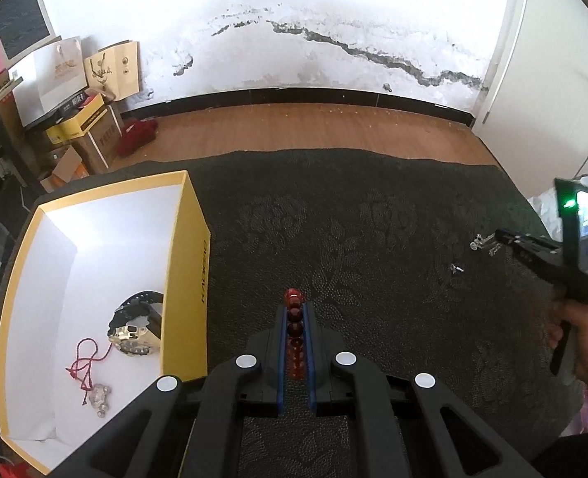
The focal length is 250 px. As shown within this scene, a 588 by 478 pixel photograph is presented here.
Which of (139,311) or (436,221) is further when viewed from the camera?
(436,221)

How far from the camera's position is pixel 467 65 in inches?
43.24

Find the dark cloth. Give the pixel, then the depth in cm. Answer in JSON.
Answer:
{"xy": [372, 228], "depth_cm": 33.1}

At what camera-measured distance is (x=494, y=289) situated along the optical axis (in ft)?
0.92

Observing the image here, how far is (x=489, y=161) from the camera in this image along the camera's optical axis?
1.26 metres

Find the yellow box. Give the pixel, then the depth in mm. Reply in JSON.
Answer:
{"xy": [188, 269], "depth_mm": 211}

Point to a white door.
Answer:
(558, 83)

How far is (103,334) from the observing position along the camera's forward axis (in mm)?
227

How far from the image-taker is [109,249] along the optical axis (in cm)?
29.1

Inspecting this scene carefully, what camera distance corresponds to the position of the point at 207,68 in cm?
115.2

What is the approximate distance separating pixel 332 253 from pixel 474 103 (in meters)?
1.96

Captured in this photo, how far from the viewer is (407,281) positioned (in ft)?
0.94

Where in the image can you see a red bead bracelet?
(294, 300)

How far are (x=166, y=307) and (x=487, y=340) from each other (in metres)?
0.36

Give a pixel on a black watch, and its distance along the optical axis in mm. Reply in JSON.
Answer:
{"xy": [136, 329], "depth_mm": 200}

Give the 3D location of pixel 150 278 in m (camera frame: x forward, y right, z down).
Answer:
(0.273, -0.175, 0.047)

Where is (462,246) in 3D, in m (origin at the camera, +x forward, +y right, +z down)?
(0.321, 0.253, 0.009)

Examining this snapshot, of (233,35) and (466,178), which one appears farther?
(233,35)

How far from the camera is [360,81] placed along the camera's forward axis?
129.7 centimetres

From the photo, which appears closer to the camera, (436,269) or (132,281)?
(132,281)

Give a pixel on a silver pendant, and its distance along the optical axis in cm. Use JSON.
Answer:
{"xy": [98, 397], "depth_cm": 18.2}

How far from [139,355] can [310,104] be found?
1541mm

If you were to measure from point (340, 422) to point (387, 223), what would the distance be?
25.8cm
